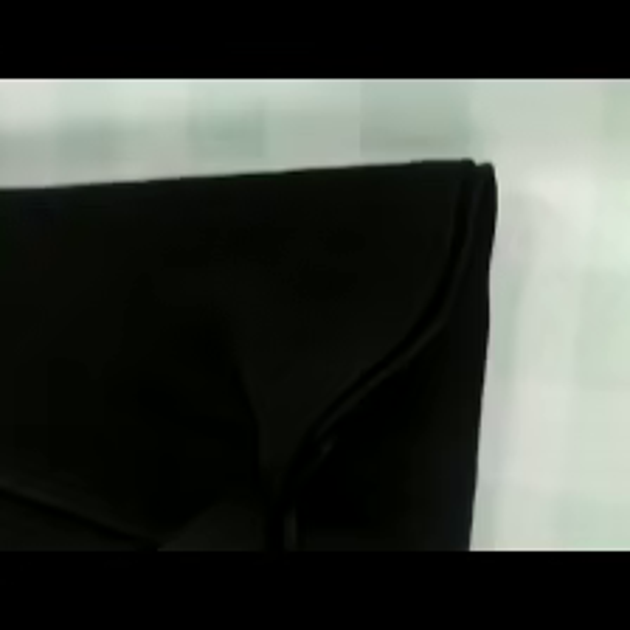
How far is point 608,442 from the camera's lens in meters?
0.214

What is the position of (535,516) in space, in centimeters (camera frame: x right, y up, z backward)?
(9.3, -5.9, -22.8)

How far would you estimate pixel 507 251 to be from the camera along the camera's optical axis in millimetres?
213

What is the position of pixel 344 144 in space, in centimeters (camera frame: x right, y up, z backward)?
(2.5, 7.3, -23.0)

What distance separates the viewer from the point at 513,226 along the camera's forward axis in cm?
21.2

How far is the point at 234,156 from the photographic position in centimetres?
25.0

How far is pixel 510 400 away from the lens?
0.732 ft

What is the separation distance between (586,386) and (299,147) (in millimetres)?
130

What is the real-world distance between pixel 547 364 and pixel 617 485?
47mm

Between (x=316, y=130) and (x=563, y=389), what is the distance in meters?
0.125

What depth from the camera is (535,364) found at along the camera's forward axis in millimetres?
217

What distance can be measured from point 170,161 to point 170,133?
0.011 m

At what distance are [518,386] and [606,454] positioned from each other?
0.035 meters

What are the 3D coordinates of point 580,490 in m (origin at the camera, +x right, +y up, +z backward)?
(0.105, -0.048, -0.221)

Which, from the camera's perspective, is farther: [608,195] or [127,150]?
[127,150]

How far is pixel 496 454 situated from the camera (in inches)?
9.00

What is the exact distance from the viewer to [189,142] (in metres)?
0.258

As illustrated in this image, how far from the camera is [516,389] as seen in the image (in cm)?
22.2

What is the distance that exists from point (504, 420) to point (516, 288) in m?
0.046
